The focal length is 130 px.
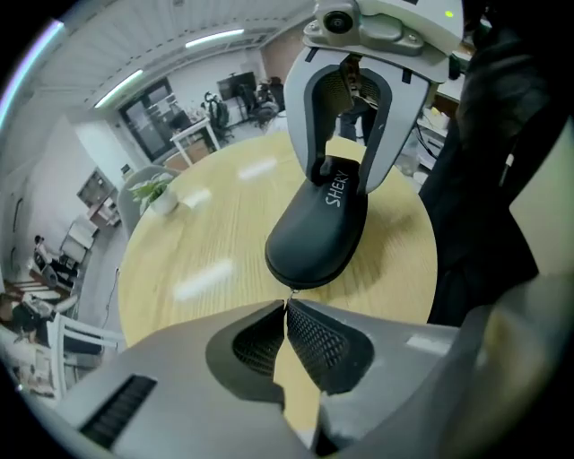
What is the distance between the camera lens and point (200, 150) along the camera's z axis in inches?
71.03

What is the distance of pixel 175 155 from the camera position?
64.72 inches

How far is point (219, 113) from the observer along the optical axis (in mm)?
1796

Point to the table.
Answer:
(196, 260)

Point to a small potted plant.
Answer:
(153, 193)

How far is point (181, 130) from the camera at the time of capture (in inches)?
60.47
